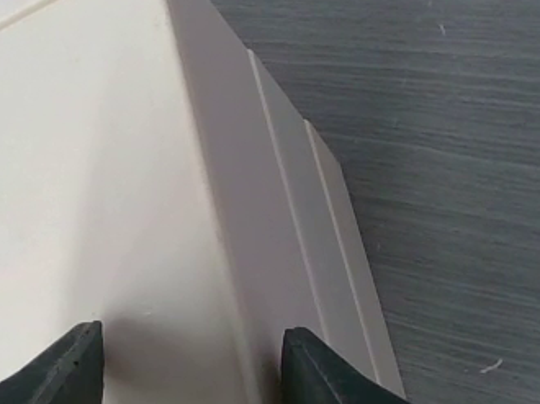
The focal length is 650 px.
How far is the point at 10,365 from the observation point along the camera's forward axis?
15.1 centimetres

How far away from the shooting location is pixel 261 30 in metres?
0.42

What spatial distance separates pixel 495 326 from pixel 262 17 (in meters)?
0.23

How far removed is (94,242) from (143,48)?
1.91 inches

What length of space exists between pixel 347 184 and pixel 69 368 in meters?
0.29

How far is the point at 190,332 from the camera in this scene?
0.454ft

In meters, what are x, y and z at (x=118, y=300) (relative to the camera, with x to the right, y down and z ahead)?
(-0.035, 0.023, 0.145)

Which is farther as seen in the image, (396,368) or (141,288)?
(396,368)

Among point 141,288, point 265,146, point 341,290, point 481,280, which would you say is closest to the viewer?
point 141,288

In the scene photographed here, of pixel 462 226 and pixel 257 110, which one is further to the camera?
pixel 462 226

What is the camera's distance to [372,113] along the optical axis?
1.263 ft

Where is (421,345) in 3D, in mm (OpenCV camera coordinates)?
(81, 78, 350)

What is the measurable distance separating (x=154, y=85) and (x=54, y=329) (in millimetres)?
63

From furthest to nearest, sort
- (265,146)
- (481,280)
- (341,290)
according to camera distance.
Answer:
(481,280) > (341,290) > (265,146)

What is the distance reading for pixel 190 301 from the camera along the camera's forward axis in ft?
0.46

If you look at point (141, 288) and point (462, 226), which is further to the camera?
point (462, 226)

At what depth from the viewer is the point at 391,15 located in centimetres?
39.3

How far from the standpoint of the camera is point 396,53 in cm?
38.8

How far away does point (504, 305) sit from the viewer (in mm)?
343

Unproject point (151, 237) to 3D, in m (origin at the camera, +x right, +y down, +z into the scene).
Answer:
(-0.027, 0.008, 0.146)

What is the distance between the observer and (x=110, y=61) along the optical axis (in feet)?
0.52

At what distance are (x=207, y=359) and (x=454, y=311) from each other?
9.52 inches

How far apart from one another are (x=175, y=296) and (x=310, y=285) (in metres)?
0.08
